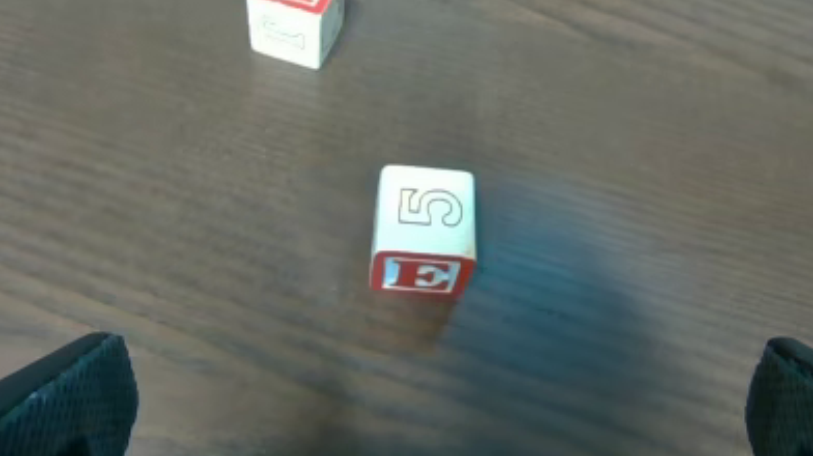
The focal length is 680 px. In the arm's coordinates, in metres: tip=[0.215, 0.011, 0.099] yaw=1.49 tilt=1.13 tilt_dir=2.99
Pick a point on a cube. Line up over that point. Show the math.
Cube: pixel (424, 239)
Going straight down, the gripper lands: below the picture
Offset right in the picture ≈ 0.010 m
Offset up in the picture ≈ 0.066 m
Picture right, in the arm's axes = (cos(yaw), sin(yaw)) = (cos(1.49), sin(1.49)) = (0.081, 0.997)
Picture up, in the arm's axes = (-sin(yaw), cos(yaw)) = (-0.997, 0.081)
Move = offset right × picture right + offset up × picture up = 0.010 × (0.081, 0.997) + 0.066 × (-0.997, 0.081) = (-0.065, 0.015) m
New position = tip + move = (0.215, 0.011) + (-0.065, 0.015) = (0.150, 0.026) m
Distance to move = √((-0.065)² + 0.015²) = 0.067 m
Lined up before the move (within 0.02 m)? 0.067 ≥ 0.02, so no
